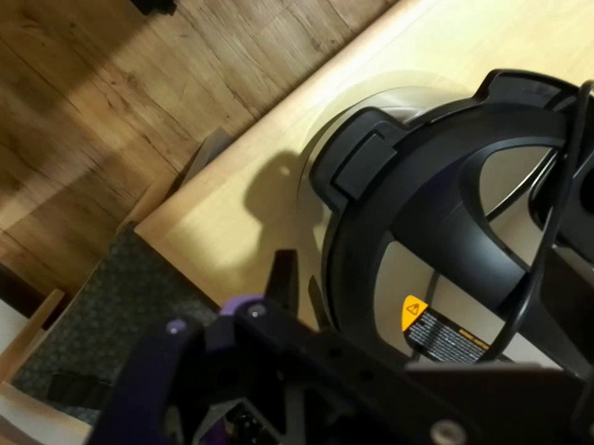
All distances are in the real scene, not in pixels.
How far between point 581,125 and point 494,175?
64 mm

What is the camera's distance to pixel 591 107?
29.2cm

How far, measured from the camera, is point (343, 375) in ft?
0.277

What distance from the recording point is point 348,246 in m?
0.312

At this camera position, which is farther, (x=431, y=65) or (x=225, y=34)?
(x=225, y=34)

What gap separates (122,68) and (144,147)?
7.89 inches

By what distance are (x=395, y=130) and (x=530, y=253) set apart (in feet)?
0.416

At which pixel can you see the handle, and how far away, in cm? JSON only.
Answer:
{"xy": [466, 245], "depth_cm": 26.8}

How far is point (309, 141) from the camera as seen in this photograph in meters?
0.530

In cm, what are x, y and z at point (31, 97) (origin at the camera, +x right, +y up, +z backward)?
(-66.5, 31.6, -121.4)

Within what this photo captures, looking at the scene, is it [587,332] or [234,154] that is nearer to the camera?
[587,332]

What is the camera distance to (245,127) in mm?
1210

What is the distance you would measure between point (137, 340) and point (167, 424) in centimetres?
92.7

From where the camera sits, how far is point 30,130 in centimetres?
124.0

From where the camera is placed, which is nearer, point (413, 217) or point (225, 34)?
point (413, 217)

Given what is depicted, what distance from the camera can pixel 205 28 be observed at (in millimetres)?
1134

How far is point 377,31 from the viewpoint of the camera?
1.590 ft

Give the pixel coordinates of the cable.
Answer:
[568,170]

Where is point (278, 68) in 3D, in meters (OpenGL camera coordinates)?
(-0.046, 0.391, -1.164)
